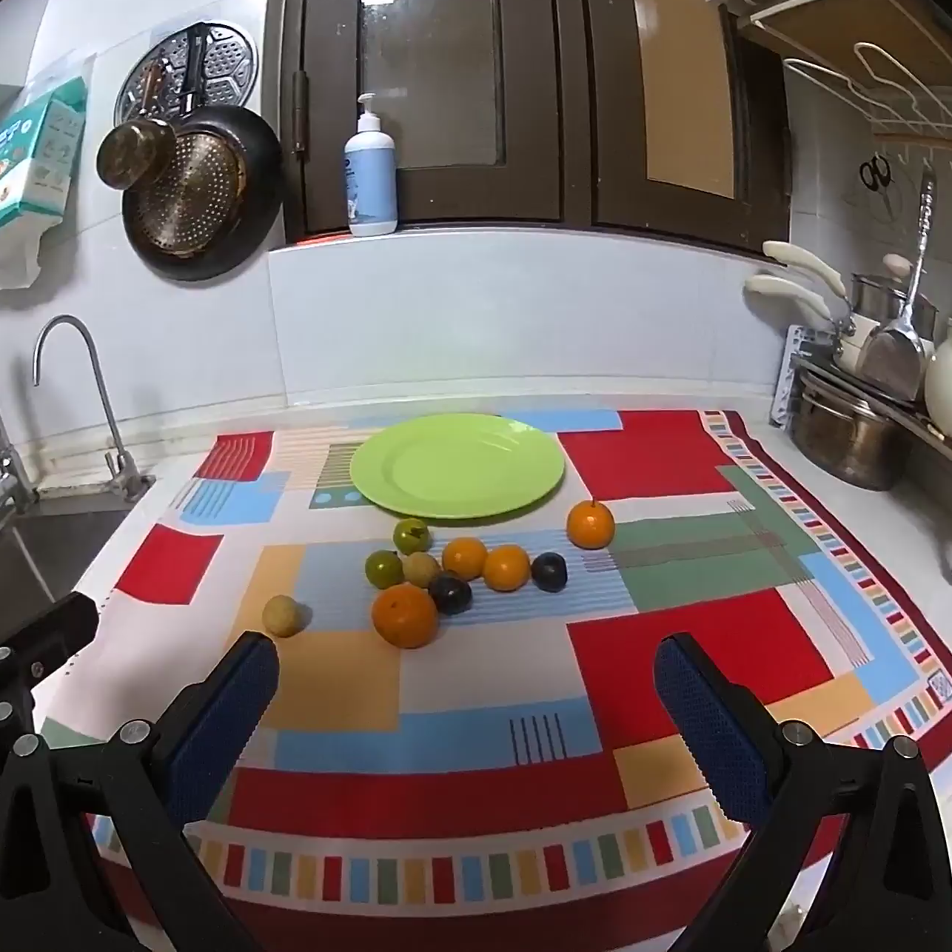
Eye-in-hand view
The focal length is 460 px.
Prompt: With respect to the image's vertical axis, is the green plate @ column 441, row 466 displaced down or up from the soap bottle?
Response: down

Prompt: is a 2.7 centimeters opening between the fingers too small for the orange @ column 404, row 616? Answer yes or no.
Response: yes

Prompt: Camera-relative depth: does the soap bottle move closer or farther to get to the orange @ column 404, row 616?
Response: closer

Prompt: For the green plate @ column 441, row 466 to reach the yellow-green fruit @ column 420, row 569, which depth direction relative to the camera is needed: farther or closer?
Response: closer

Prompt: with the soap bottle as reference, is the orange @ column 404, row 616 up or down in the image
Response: down

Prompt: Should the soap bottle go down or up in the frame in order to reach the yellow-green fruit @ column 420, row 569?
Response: down

